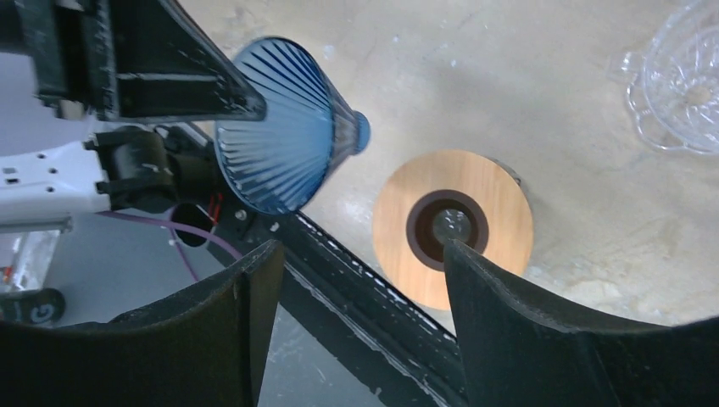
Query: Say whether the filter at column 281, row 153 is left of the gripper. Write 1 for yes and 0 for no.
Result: 1
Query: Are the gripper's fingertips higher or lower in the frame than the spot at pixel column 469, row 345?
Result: higher
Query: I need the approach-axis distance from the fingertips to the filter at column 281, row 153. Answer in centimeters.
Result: 8.9
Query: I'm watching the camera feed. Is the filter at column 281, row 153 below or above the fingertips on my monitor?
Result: above
